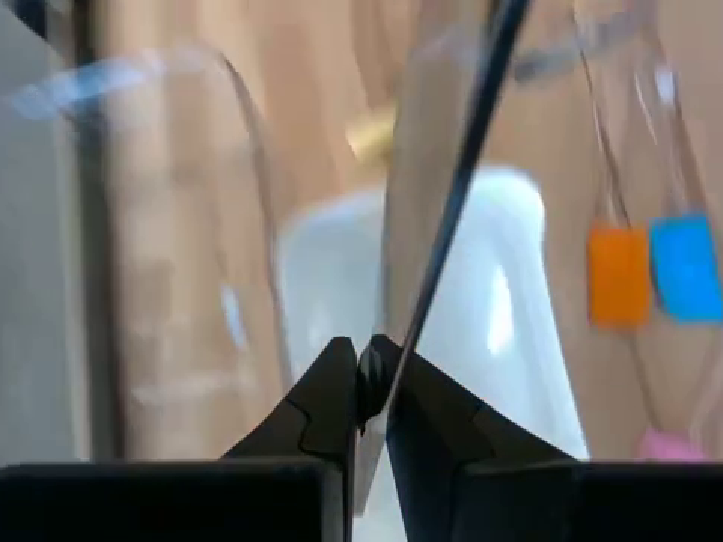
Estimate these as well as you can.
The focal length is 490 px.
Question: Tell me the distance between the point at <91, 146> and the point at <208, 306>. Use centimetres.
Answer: It's about 16.4 centimetres.

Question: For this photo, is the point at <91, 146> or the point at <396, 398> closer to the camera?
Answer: The point at <396, 398> is nearer the lens.

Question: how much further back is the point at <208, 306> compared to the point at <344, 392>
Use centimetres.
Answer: Roughly 26.8 centimetres.

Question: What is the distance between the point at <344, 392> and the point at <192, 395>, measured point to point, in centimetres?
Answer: That's roughly 29.5 centimetres.

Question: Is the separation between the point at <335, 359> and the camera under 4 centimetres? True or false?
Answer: False

